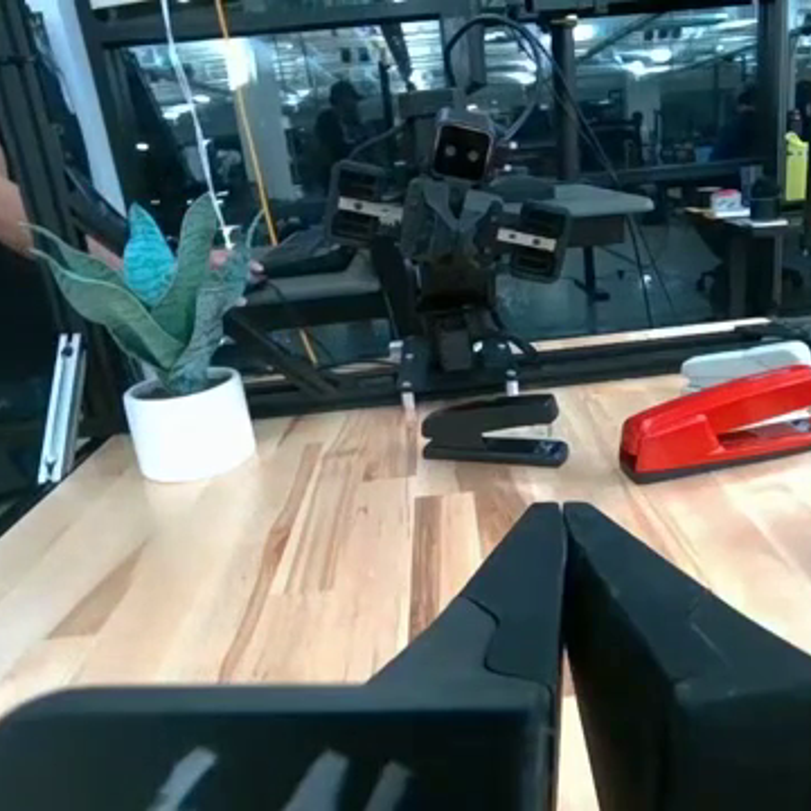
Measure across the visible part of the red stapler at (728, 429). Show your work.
Real span ≈ 5.7 cm
Opposite edges: (719, 387), (736, 462)
Span in the image = sqrt((736 - 719)^2 + (462 - 387)^2) = 77 px
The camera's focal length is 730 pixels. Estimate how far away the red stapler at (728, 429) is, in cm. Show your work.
Distance from the camera = focal length * real span / span in the image = 730 * 5.7 / 77 = 54.0 cm
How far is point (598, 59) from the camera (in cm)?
351.8
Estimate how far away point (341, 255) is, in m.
1.193
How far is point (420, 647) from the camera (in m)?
0.064
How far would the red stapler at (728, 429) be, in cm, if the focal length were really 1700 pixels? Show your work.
Distance from the camera = focal length * real span / span in the image = 1700 * 5.7 / 77 = 125.8 cm
